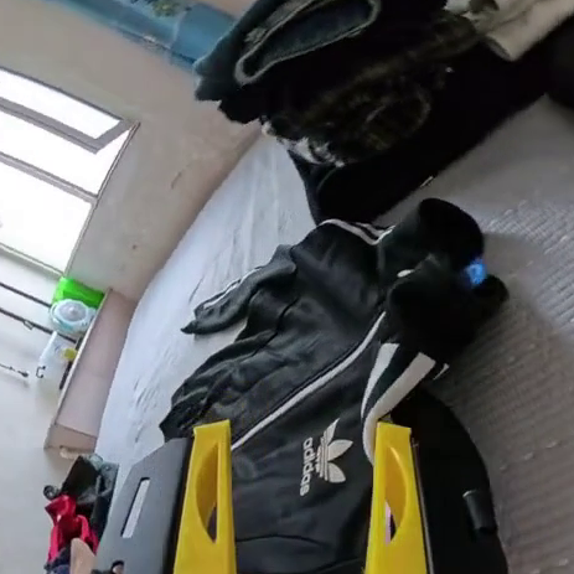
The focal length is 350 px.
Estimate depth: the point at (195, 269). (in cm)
124.1 cm
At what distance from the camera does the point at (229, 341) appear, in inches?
24.3 in
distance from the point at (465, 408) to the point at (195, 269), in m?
1.133 m
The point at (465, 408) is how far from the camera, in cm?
20.8 cm
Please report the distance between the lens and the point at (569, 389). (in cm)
16.1 cm
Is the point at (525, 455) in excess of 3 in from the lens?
Yes
